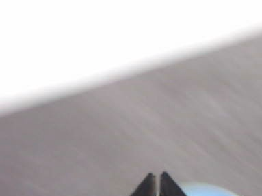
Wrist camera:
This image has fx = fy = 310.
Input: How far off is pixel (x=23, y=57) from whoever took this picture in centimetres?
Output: Its depth is about 69.3 cm.
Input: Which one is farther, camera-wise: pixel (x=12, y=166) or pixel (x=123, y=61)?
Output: My answer is pixel (x=123, y=61).
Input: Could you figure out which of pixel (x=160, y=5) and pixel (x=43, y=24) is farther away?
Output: It would be pixel (x=160, y=5).
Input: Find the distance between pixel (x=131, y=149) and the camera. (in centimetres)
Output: About 59.6 cm.
